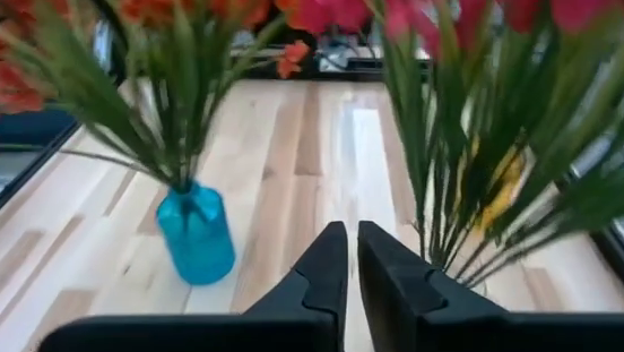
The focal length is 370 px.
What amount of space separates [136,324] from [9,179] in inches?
24.44

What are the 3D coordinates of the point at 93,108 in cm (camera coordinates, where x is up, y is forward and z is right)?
(4.5, 24.5, -14.5)

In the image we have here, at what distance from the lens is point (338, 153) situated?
0.55 metres

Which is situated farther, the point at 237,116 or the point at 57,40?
the point at 237,116

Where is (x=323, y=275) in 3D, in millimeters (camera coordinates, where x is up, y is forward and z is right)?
(-19, 71, 2)

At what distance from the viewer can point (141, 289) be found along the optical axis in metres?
0.38

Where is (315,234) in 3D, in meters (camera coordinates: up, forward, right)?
(-0.069, 0.433, 0.005)

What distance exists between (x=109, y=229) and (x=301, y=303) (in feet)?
1.48

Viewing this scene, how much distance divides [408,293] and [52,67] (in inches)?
9.69

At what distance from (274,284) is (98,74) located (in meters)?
0.25

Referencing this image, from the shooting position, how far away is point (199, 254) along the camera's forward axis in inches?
13.88

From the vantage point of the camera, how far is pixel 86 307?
14.29 inches

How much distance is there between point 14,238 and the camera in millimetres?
431

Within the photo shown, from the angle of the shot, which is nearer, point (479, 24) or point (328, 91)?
point (479, 24)

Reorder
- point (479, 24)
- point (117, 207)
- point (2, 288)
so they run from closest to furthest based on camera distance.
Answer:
point (479, 24)
point (2, 288)
point (117, 207)

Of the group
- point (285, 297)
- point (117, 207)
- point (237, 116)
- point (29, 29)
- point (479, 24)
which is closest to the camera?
point (285, 297)

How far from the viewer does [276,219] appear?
452mm

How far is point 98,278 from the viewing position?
1.274 feet

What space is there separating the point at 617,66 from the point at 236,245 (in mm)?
368

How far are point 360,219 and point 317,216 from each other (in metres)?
0.05

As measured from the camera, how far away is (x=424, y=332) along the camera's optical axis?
5.5 centimetres

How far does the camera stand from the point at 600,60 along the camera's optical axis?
0.481 ft

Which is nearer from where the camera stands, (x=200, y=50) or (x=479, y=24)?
(x=479, y=24)
